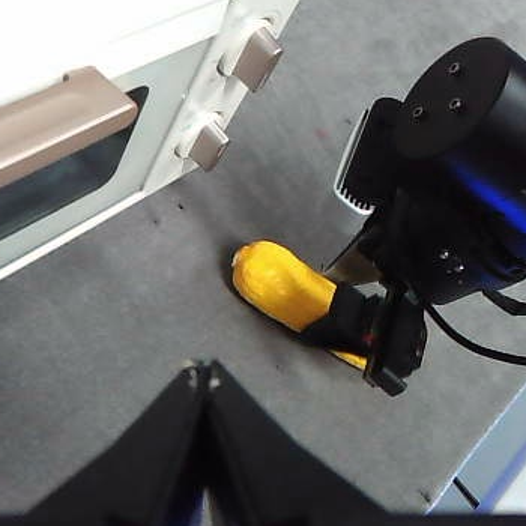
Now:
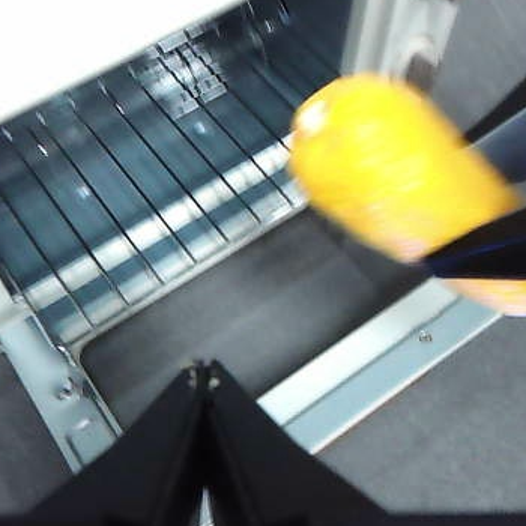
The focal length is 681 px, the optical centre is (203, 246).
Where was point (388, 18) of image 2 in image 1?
[186, 93]
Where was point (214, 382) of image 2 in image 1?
on the gripper
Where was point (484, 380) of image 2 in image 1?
hidden
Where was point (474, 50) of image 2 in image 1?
[246, 113]
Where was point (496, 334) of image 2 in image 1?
hidden
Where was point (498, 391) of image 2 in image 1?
hidden
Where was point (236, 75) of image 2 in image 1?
out of view
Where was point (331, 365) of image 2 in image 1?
hidden
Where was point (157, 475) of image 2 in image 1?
on the gripper
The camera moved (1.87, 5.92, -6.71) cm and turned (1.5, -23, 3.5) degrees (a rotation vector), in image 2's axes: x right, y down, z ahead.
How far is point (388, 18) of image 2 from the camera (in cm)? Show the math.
Match in image 1: (186, 93)
Lens distortion: small
Corrected for the turn = (186, 93) rotated by (-1.5, 23, -3.5) degrees = (461, 94)
Shift in y = 94 - 18 = 76 px
Pixels from centre = 94 - 246 = -152 px
Depth = (focal length * move down - pixels from centre * move ahead) / shift = (681 * 5.92 - (-152) * (-6.71)) / 76 = (4031.52 - 1019.92) / 76 = 3011.6 / 76 = 39.6 cm
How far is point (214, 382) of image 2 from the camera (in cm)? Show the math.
Match in image 1: it moves with the camera, so can't triangulate
Depth ≈ 11.8 cm
